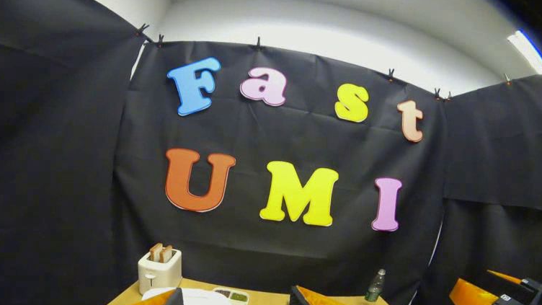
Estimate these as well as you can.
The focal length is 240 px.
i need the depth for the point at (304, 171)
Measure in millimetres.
1005 mm.
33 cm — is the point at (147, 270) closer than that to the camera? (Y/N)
N.
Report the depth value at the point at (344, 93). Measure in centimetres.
108 cm.
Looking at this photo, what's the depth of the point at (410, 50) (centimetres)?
119 cm.
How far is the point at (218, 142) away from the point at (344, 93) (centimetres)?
67 cm.
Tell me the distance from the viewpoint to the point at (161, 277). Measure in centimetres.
56 cm.
